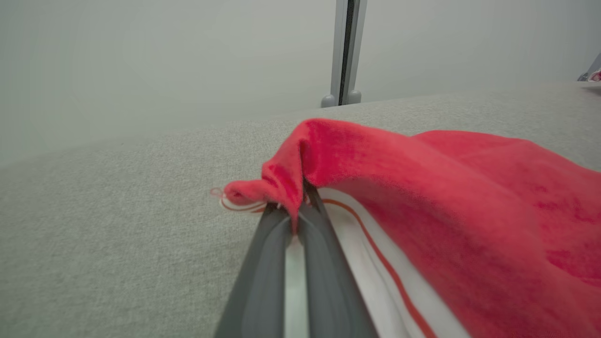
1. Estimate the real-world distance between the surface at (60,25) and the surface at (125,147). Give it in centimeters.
38.2
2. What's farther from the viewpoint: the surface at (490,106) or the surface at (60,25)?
surface at (60,25)
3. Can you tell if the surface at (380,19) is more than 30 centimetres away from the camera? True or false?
true
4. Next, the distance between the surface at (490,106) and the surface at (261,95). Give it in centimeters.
47.2
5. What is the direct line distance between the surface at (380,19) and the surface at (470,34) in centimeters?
28.8
